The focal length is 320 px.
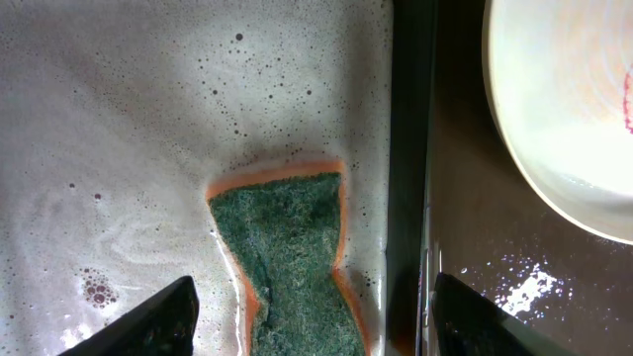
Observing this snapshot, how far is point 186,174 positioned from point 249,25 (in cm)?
6.4

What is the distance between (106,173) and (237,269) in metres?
0.067

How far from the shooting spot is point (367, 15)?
0.124 meters

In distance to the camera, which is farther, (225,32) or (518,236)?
(518,236)

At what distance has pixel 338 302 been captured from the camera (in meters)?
0.144

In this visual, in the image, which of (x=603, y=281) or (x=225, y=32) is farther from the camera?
(x=603, y=281)

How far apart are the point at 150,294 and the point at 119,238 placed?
0.028 meters

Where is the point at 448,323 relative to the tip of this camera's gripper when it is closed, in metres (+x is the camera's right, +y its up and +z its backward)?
(0.036, -0.005, 0.011)

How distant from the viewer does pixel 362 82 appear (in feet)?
0.429

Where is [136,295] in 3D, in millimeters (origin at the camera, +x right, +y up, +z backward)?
(-79, -51, -139)

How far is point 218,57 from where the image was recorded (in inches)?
4.89

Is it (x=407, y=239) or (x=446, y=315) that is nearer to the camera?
(x=446, y=315)

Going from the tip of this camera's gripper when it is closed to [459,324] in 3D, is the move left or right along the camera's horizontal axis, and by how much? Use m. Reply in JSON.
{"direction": "right", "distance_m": 0.036}

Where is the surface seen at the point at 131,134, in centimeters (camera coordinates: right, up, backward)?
(-7.5, 1.8, -12.8)

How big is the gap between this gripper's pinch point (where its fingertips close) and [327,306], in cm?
5.3

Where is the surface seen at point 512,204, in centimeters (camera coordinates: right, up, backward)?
(9.1, -1.2, -14.8)

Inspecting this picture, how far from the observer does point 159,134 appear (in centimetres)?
12.9

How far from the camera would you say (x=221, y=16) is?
122mm

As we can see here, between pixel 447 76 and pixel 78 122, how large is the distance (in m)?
0.152

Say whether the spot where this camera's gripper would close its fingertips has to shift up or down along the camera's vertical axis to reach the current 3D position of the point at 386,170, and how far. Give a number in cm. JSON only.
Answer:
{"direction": "up", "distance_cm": 3.7}

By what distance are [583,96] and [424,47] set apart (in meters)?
0.072

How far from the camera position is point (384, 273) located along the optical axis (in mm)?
146

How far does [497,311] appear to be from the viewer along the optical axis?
0.228ft

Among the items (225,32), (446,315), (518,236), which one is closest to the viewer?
(446,315)

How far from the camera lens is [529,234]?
0.151m

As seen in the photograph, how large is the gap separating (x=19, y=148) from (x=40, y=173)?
0.039ft

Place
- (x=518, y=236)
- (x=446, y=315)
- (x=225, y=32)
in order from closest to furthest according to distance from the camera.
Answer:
(x=446, y=315) → (x=225, y=32) → (x=518, y=236)
